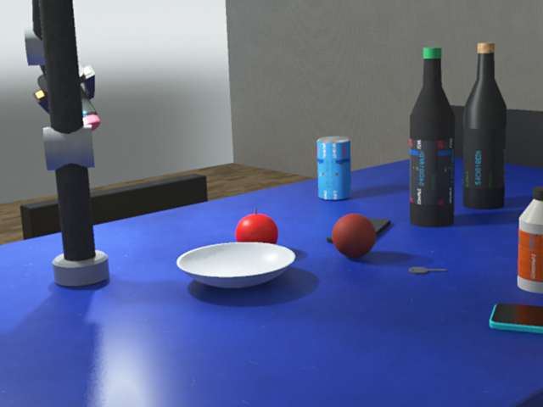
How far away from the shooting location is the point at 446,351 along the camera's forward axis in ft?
2.883

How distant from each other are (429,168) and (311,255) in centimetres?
27.1

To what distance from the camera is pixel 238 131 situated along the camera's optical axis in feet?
21.454

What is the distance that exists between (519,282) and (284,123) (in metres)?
5.065

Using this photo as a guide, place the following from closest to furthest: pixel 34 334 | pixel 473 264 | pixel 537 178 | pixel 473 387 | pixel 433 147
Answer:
1. pixel 473 387
2. pixel 34 334
3. pixel 473 264
4. pixel 433 147
5. pixel 537 178

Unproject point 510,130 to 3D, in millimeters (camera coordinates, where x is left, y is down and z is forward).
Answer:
(-562, -173, 1910)

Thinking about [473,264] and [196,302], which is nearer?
[196,302]

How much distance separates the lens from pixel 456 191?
1660 millimetres

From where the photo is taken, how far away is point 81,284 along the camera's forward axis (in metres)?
1.142

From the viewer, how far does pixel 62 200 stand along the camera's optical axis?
44.69 inches

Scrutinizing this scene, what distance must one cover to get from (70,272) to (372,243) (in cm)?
43.9

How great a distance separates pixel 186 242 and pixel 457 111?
3.085 ft

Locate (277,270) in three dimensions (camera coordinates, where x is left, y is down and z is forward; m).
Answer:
(-0.007, 0.091, 1.091)

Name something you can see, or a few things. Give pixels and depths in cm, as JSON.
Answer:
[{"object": "bowl", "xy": [236, 264], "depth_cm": 120.3}]

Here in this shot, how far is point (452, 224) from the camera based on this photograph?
140.2 centimetres

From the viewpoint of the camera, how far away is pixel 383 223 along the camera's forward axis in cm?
139.5

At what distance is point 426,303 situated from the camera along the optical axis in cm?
102.8

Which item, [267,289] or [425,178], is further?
[425,178]
